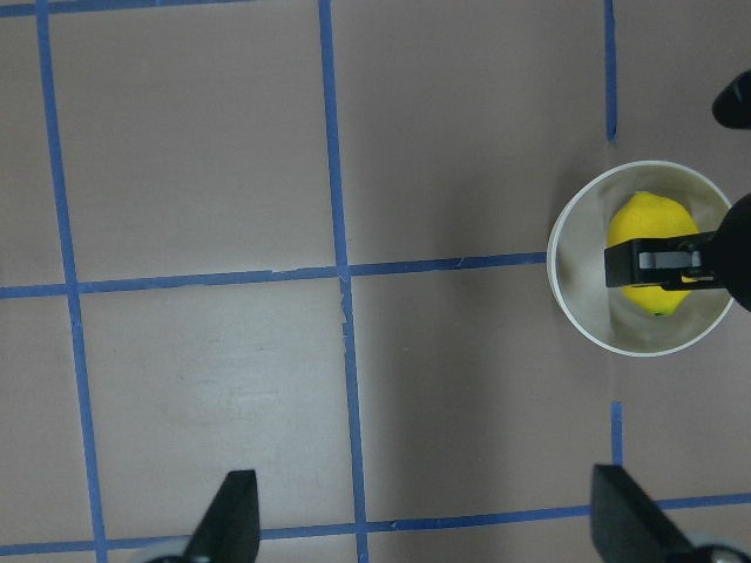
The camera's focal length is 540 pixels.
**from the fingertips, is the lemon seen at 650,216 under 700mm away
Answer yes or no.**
yes

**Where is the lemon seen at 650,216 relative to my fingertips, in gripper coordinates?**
right 200mm / up 82mm / forward 272mm

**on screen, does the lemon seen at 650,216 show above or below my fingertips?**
above

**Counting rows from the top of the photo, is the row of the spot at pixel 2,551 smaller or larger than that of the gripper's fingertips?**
larger

